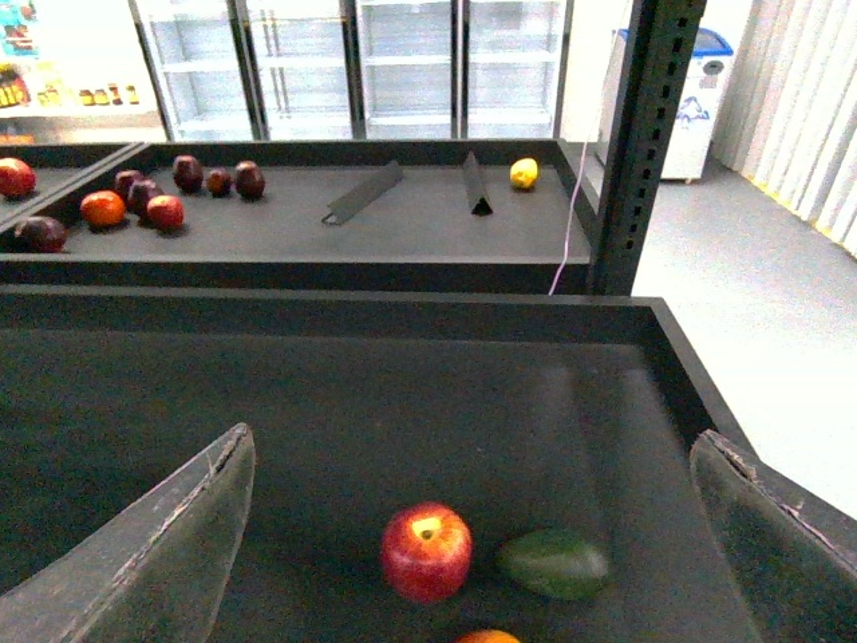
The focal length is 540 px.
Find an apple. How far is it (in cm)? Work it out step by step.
Location: (426, 543)
Edge pixels: (427, 503), (427, 603)
Apparent size = 603 - 503 = 100 px
True size ~ 8.2 cm
Distance from the camera = focal length * true size / apparent size = 540 * 8.2 / 100 = 44.3 cm
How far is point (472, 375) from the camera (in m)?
0.75
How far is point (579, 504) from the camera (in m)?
0.56
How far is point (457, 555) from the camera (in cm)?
45.0
